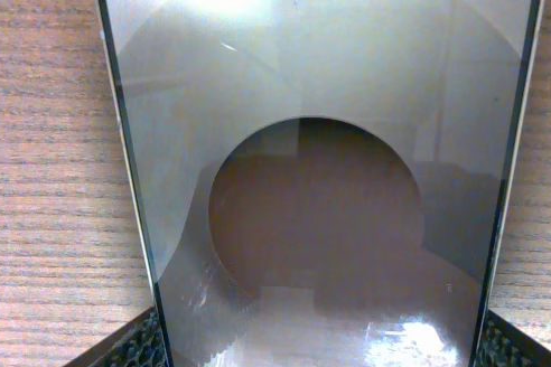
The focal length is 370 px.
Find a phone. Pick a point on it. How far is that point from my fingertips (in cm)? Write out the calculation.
Where the fingertips would meet: pixel (326, 330), depth ≈ 9.5 cm
Phone: pixel (320, 113), depth ≈ 7.3 cm
Forward = object depth − fingertip depth = 7.3 − 9.5 = -2.2 cm
Right of the fingertips ≈ -0.1 cm
Down from the fingertips ≈ -5.1 cm
Distance = √(forward² + right² + down²) = √((-2.2)² + (-0.1)² + (-5.1)²) = 5.6 cm
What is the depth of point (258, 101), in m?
0.073
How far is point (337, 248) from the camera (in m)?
0.083
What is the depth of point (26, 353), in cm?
10.2
